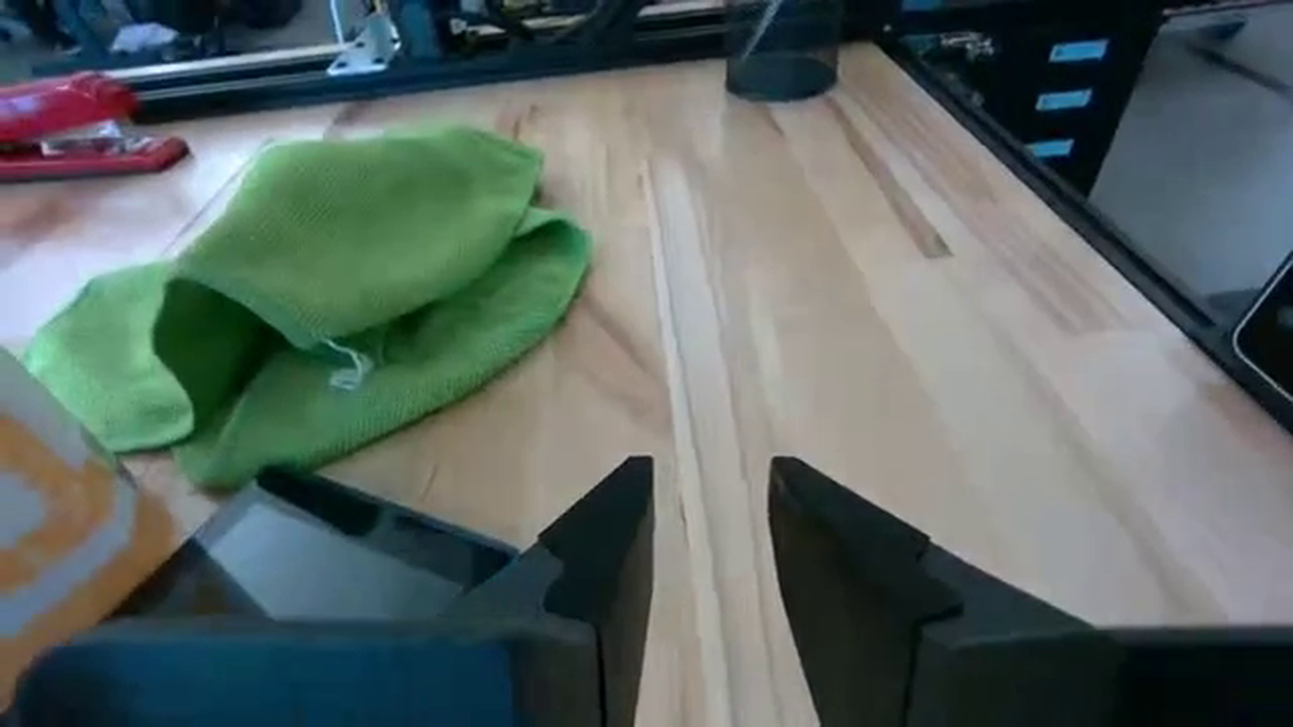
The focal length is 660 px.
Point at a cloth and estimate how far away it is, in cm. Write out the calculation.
Position in the image: (378, 275)
Opposite edges: (234, 195), (405, 423)
Size in the image = √((405 - 234)² + (423 - 195)²) = 285 px
Real size ≈ 11.3 cm
Distance = focal length × real size / size in the image = 660 × 11.3 / 285 = 26.2 cm
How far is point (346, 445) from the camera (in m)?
0.268
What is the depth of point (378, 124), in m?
0.538
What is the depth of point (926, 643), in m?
0.057
